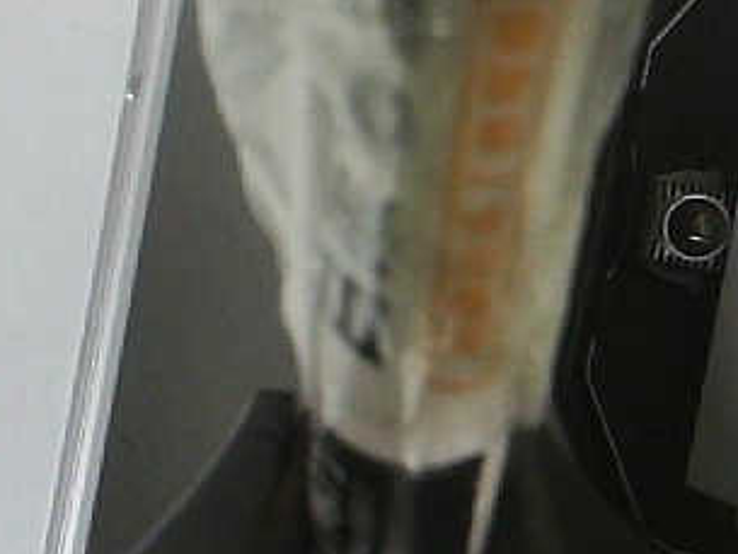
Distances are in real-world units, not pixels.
> Give an estimate of the distance between the spot at (533, 516) and the spot at (185, 277).
39.8 in
> Work out whether the spot at (509, 160) or the spot at (32, 20) is the more distant one.
the spot at (32, 20)
> If I'm looking through this camera, how far away is the spot at (185, 277)?
42.9 in
> distance from camera to the spot at (248, 332)?
43.0 in
> Would you say the spot at (393, 456) sits under 8.3 in away from the camera? Write 1 for yes and 0 for no.
1
> checking depth order, the spot at (352, 95) or the spot at (533, 516) nearer the camera?
the spot at (352, 95)
> Now find how far the spot at (32, 20) is from the spot at (352, 95).
11.9 in
> How far is the spot at (248, 332) from the spot at (509, 160)?
40.3 in
